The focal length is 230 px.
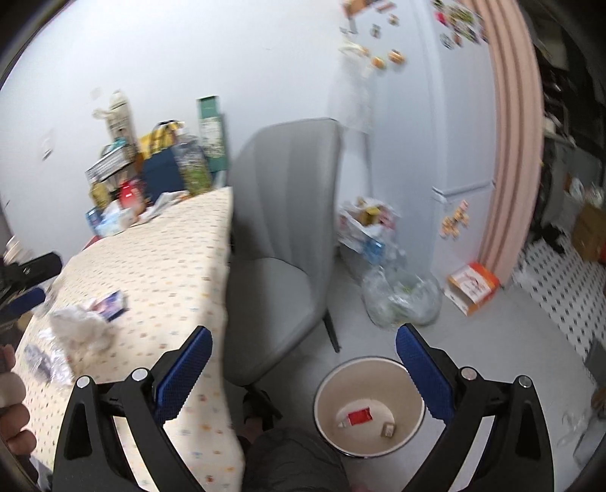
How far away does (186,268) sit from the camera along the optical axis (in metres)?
0.337

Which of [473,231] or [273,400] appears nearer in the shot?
[273,400]

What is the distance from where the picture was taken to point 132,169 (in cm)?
79.6

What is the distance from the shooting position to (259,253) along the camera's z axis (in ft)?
2.799

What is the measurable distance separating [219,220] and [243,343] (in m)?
0.317

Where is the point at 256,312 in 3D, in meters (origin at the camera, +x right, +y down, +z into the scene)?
(-0.131, 0.150, 0.645)

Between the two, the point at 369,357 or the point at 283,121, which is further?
the point at 283,121

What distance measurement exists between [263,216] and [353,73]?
85.4 centimetres

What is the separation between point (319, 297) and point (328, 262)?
0.109 m

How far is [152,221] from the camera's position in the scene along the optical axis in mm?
566

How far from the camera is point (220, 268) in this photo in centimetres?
36.4

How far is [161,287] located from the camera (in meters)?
0.307

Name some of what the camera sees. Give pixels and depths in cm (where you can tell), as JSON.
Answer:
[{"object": "clear plastic bag", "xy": [402, 299]}, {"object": "round bin", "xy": [333, 382], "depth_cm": 48.8}, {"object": "orange box", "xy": [473, 287], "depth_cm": 92.7}, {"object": "grey chair", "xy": [280, 235], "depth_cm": 77.9}, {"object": "red wrapper", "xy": [358, 415], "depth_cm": 55.8}]

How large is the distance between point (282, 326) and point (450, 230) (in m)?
0.777

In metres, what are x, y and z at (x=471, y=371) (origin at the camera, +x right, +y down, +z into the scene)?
(0.062, 0.041, 0.061)

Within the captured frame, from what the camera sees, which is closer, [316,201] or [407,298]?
[316,201]

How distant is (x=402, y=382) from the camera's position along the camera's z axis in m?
0.461

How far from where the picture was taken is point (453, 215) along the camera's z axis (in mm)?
805
